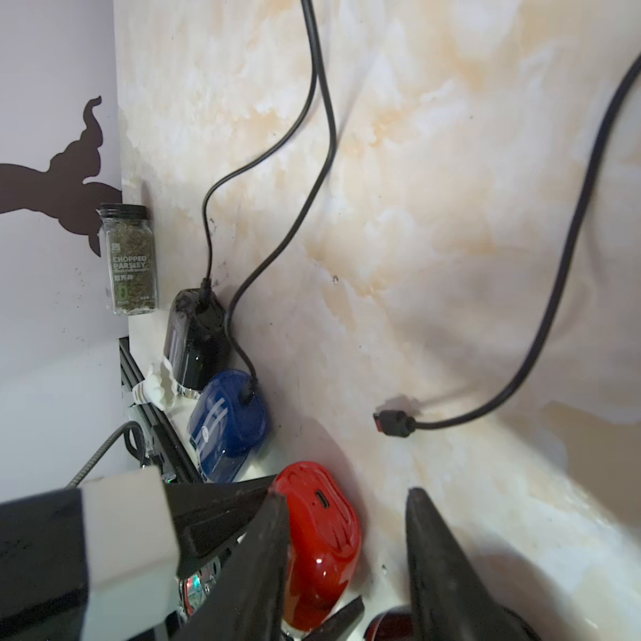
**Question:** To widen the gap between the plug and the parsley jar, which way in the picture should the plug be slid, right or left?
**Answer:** right

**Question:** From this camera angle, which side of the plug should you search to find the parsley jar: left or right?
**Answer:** left

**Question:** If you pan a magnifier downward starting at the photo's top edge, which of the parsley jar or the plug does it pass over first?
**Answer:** the parsley jar

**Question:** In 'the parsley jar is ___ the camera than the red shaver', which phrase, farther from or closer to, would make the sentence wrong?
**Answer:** closer to

